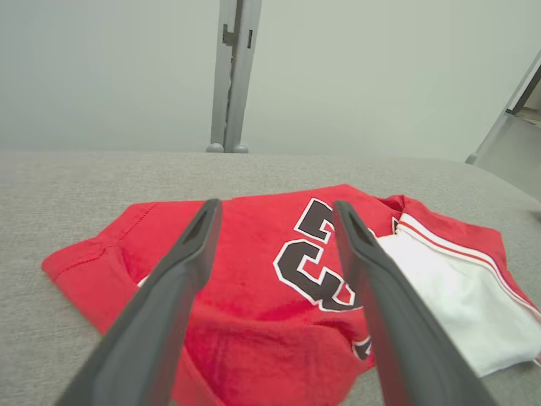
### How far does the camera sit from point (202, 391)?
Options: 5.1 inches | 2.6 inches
5.1 inches

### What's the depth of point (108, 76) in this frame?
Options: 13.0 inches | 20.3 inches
20.3 inches

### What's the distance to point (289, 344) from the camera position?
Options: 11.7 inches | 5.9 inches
5.9 inches

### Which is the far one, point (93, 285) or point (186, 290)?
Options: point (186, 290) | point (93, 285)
point (93, 285)

